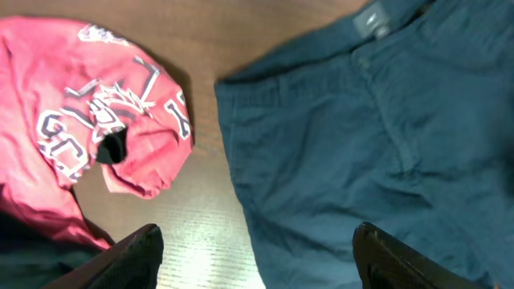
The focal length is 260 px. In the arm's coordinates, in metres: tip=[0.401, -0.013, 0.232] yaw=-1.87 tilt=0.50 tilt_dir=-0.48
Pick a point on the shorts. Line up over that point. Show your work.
Shorts: at (385, 144)
Going straight down, the gripper lands at: (239, 177)
Gap right in the image: about 0.198 m
Gap up in the image: about 0.044 m
Image right, in the arm's axes = (cos(yaw), sin(yaw)) = (cos(-1.87), sin(-1.87)) = (-0.295, -0.956)
Image up, in the arm's axes = (-sin(yaw), cos(yaw)) = (0.956, -0.295)
Move = gap right * image right + gap up * image up = 0.198 * (-0.295, -0.956) + 0.044 * (0.956, -0.295) = (-0.016, -0.202) m
Target = tip + move = (0.401, -0.013) + (-0.016, -0.202) = (0.385, -0.215) m
Distance to move = sqrt((-0.016)^2 + (-0.202)^2) = 0.203 m
Already lined up (within 0.02 m)? 0.203 >= 0.02, so no
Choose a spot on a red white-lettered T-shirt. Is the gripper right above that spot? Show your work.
Red white-lettered T-shirt: at (95, 120)
Going straight down, the gripper lands at: (239, 177)
Gap right in the image: about -0.156 m
Gap up in the image: about 0.063 m
Image right, in the arm's axes = (cos(yaw), sin(yaw)) = (cos(-1.87), sin(-1.87)) = (-0.295, -0.956)
Image up, in the arm's axes = (-sin(yaw), cos(yaw)) = (0.956, -0.295)
Move = gap right * image right + gap up * image up = -0.156 * (-0.295, -0.956) + 0.063 * (0.956, -0.295) = (0.106, 0.131) m
Target = tip + move = (0.401, -0.013) + (0.106, 0.131) = (0.507, 0.118) m
Distance to move = sqrt(0.106^2 + 0.131^2) = 0.169 m
Lined up (within 0.02 m)? 0.169 >= 0.02, so no
